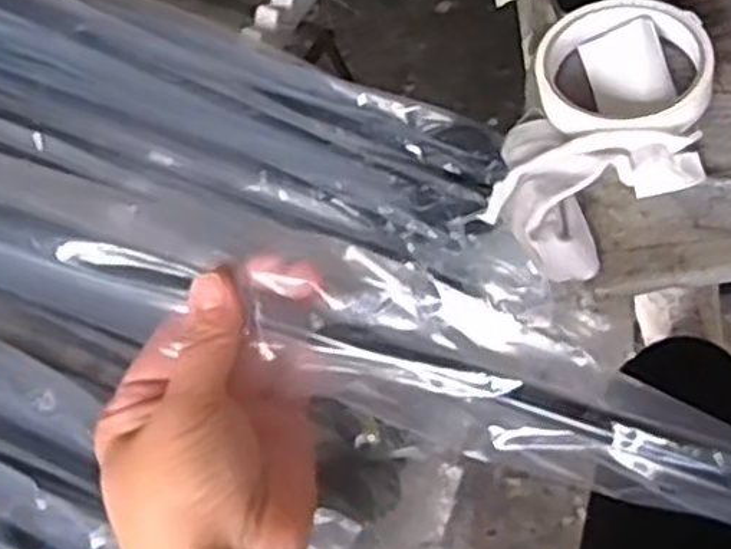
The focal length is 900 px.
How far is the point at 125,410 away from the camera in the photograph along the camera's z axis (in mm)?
374

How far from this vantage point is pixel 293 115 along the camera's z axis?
76.5 cm

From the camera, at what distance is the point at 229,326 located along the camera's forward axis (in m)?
0.361

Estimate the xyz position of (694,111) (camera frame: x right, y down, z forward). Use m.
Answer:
(0.156, -0.077, 0.405)

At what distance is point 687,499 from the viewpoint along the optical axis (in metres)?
0.320

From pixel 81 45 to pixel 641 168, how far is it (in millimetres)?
599

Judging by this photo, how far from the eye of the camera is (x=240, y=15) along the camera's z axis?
2.933ft

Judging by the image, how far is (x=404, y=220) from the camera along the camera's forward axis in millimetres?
708

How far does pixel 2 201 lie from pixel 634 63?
556 millimetres

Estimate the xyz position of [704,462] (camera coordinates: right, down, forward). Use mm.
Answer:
(123, 70, 316)

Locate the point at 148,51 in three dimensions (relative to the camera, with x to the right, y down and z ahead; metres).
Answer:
(-0.173, -0.194, 0.841)

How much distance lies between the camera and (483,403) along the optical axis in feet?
1.115

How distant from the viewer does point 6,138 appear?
2.796 feet

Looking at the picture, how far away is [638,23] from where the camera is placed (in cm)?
43.0
